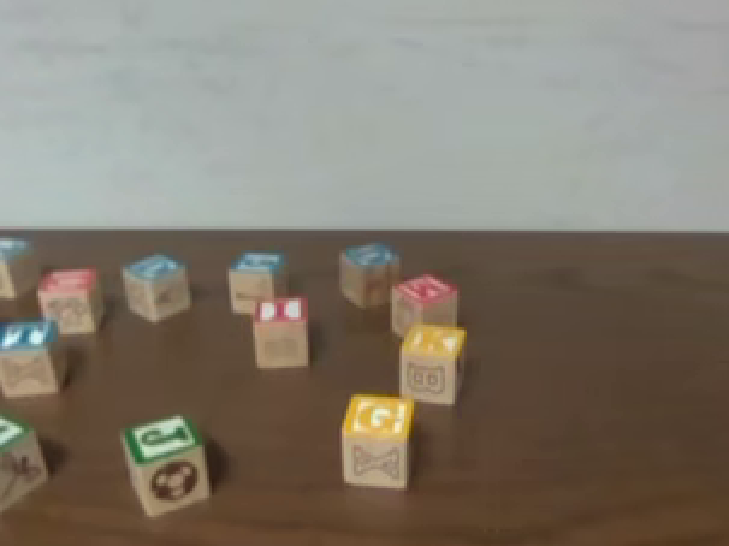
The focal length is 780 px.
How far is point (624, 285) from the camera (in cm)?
53.2
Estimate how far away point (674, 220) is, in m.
0.608
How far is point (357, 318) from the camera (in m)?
0.497
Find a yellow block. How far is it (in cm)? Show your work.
Location: (376, 419)
Edge pixels: (348, 414), (411, 420)
Apparent size = √((411 - 348)² + (420 - 414)²) = 63 px
Actual size ≈ 2.8 cm
Depth = focal length × actual size / apparent size = 780 × 2.8 / 63 = 34.7 cm
